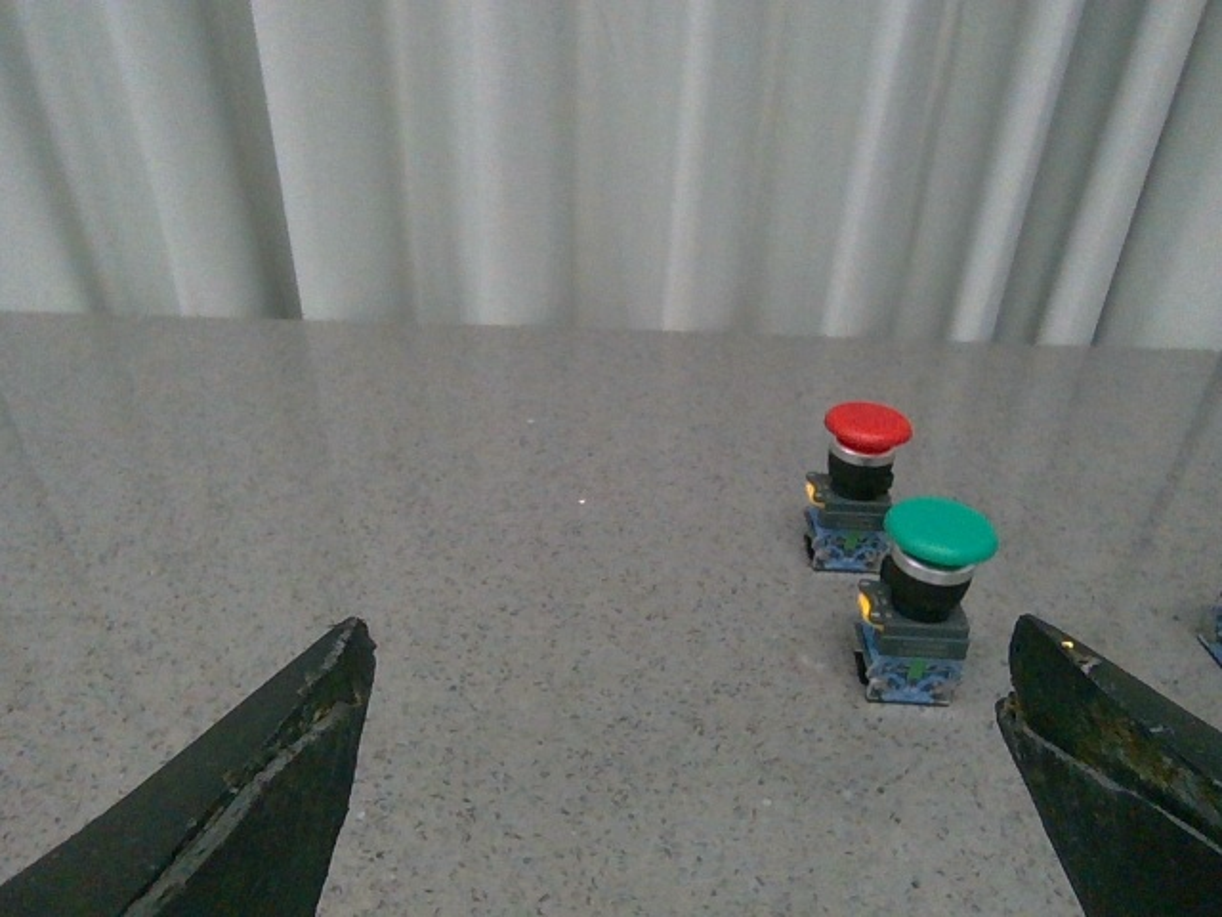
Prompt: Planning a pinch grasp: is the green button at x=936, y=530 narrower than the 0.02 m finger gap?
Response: no

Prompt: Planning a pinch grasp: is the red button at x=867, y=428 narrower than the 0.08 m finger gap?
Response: yes

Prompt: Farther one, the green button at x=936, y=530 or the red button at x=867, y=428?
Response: the red button

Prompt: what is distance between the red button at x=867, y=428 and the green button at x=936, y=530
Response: 85 mm

